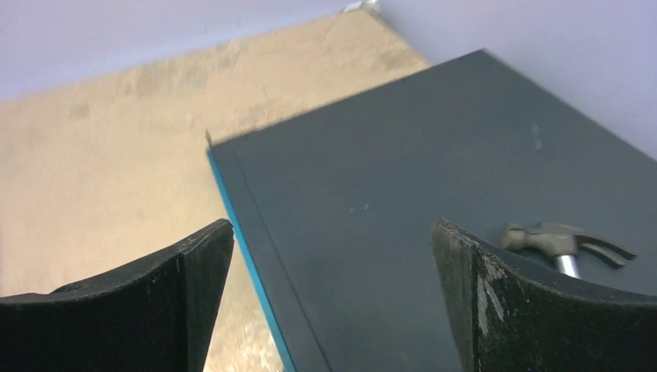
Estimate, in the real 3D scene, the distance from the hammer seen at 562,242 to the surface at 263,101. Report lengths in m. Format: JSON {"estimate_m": 0.31}
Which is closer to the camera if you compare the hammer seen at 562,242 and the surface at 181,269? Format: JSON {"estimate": "surface at 181,269"}
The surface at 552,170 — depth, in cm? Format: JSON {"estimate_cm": 24}
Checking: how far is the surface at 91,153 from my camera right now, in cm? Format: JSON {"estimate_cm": 34}
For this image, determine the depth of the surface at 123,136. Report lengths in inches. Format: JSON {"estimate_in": 14}
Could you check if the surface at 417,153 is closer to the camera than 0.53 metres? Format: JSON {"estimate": true}
